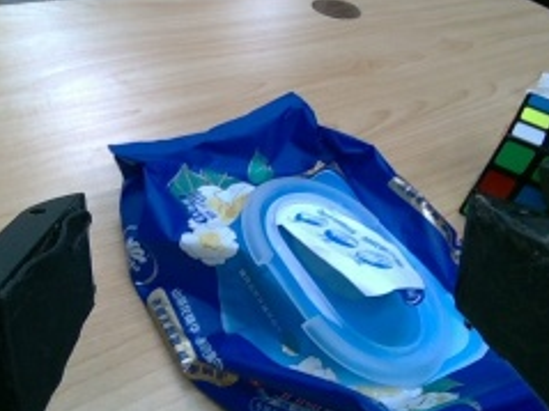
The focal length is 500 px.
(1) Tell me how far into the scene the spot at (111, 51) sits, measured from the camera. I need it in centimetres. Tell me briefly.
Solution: The camera sees the spot at (111, 51) at a depth of 37.1 centimetres.
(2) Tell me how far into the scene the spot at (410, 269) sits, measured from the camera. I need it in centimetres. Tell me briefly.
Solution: The camera sees the spot at (410, 269) at a depth of 20.5 centimetres.
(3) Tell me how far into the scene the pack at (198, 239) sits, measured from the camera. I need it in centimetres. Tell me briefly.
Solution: The camera sees the pack at (198, 239) at a depth of 20.0 centimetres.
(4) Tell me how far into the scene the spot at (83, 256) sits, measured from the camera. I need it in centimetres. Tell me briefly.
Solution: The camera sees the spot at (83, 256) at a depth of 8.7 centimetres.
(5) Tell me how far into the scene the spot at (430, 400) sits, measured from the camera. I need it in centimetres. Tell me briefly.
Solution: The camera sees the spot at (430, 400) at a depth of 17.7 centimetres.
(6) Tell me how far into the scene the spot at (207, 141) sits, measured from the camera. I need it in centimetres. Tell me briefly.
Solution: The camera sees the spot at (207, 141) at a depth of 25.8 centimetres.
